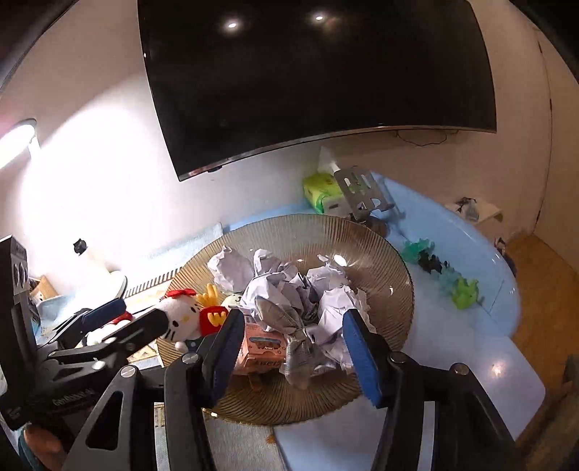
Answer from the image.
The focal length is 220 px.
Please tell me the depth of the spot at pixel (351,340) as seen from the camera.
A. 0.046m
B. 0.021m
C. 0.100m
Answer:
C
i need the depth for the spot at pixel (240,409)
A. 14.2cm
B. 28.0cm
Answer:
A
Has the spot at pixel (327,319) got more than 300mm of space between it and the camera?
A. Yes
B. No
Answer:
B
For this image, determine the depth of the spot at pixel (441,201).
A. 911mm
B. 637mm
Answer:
B
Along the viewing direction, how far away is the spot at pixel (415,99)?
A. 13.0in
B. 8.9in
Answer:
A
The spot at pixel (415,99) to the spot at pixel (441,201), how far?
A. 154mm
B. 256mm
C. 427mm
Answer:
C
